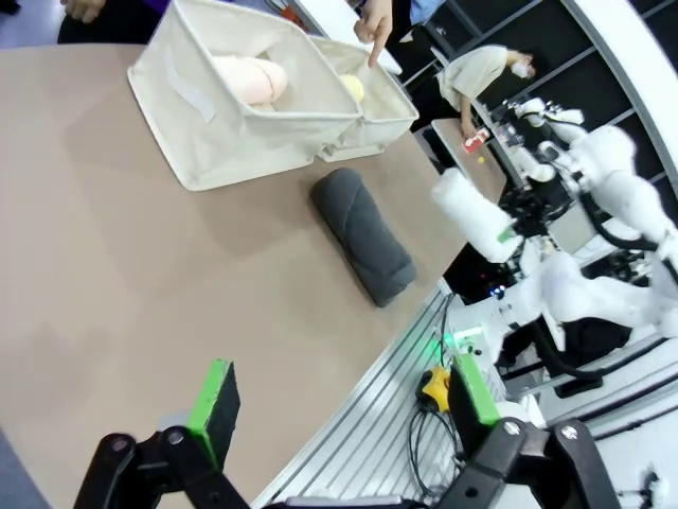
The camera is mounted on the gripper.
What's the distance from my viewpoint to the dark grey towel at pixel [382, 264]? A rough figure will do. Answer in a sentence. In camera coordinates, the dark grey towel at pixel [382, 264] has a depth of 0.56 m.
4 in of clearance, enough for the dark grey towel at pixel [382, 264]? yep
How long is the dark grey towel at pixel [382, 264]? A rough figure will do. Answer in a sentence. The span of the dark grey towel at pixel [382, 264] along its longest direction is 0.21 m.
